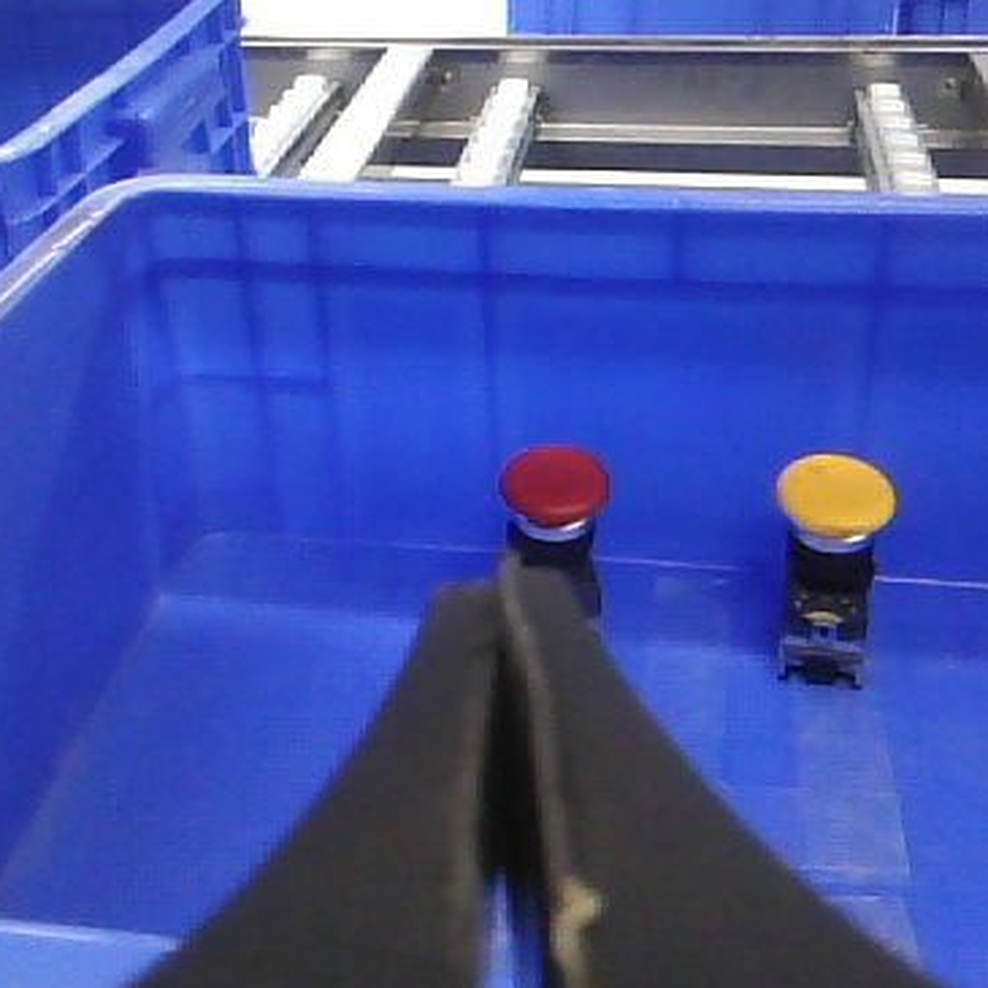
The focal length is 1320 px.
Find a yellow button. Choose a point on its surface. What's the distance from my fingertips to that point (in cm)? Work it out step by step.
Where the fingertips would meet: pixel (503, 675), depth ≈ 11.7 cm
Yellow button: pixel (835, 499), depth ≈ 40.7 cm
Ahead = object depth - fingertip depth = 40.7 - 11.7 = 29.0 cm
Right of the fingertips ≈ 10.3 cm
Down from the fingertips ≈ 2.4 cm
Distance = √(ahead² + right² + down²) = √(29.0² + 10.3² + 2.4²) = 30.9 cm
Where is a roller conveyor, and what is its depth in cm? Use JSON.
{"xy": [702, 115], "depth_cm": 91.3}
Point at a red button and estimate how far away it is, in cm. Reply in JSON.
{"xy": [556, 485], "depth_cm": 41.9}
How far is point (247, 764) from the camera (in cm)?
41.2
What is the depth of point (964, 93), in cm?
88.4
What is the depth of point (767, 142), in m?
0.91
